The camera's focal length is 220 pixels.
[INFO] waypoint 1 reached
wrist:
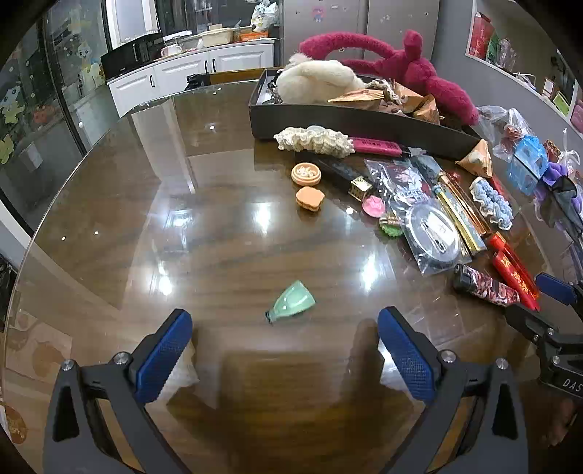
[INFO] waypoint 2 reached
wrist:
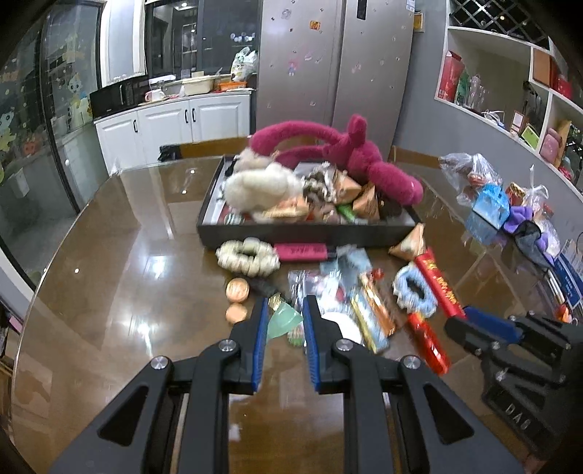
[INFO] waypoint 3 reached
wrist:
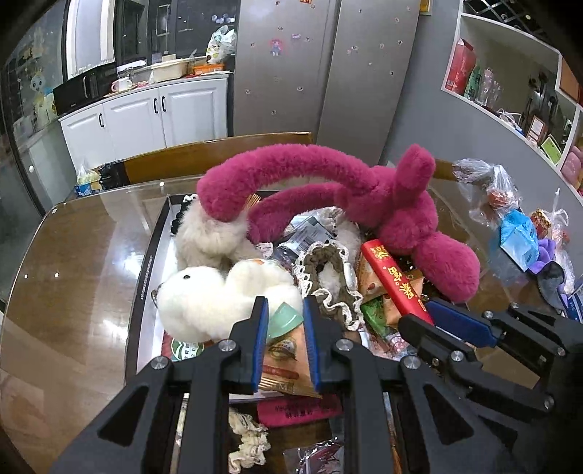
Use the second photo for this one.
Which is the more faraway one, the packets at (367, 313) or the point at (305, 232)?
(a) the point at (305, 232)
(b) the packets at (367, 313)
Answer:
a
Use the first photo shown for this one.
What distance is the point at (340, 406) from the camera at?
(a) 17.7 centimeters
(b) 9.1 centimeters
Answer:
b
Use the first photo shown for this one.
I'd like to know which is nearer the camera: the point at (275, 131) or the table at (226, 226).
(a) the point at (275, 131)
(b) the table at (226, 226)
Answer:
b
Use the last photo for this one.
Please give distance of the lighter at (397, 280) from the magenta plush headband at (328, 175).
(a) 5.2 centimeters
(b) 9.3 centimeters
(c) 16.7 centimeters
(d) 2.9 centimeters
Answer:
b
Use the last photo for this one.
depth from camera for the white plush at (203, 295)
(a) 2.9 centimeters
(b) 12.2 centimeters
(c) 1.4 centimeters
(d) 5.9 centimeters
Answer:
b
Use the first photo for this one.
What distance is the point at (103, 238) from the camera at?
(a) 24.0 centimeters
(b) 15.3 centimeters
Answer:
b
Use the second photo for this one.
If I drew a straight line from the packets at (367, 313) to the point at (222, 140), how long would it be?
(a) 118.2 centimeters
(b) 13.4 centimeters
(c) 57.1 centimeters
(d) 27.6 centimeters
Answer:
c
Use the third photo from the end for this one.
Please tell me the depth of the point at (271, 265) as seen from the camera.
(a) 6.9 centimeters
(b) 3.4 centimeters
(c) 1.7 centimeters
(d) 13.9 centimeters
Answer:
d
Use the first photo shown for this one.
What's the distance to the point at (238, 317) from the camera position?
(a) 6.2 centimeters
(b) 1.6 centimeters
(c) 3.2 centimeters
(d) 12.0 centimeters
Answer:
d
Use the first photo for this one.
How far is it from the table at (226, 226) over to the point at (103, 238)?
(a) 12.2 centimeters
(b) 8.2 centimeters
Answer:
a
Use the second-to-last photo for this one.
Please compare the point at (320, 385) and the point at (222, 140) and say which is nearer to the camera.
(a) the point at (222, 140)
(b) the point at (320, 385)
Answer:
b
